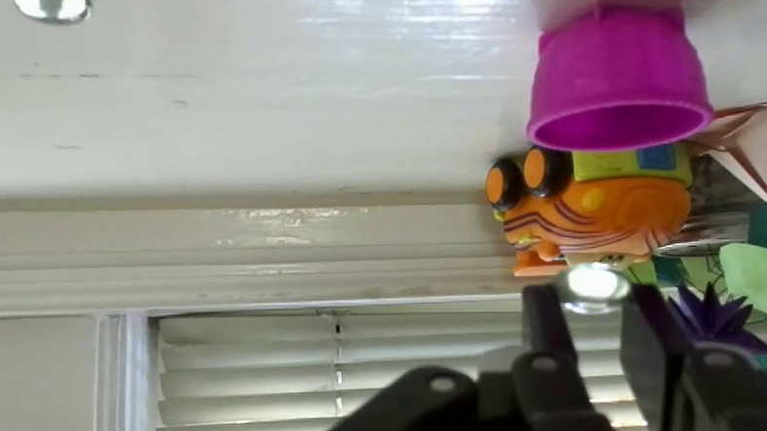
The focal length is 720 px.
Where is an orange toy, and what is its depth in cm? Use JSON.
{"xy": [598, 217], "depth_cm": 35.8}
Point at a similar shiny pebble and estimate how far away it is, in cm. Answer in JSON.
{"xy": [51, 2], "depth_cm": 19.6}
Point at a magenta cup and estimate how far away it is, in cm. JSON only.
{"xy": [620, 74], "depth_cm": 20.9}
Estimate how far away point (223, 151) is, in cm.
36.6
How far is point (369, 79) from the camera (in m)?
0.27
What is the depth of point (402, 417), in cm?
11.0
